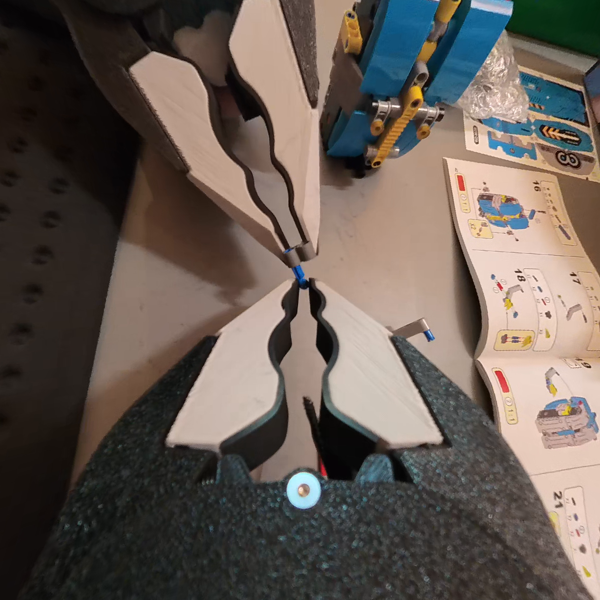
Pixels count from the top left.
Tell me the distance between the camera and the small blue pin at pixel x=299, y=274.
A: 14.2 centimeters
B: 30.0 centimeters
A
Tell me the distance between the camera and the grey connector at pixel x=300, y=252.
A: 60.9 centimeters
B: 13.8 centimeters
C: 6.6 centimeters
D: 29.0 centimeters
B
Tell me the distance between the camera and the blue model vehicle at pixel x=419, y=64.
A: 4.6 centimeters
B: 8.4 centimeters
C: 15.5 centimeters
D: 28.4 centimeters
C
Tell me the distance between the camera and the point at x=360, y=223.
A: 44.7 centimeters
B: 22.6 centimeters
B
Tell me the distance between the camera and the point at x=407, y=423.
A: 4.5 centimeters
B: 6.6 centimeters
B
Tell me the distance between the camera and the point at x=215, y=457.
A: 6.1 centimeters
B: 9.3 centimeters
A
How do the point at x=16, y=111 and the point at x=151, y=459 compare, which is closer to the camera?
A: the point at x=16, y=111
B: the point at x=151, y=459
B
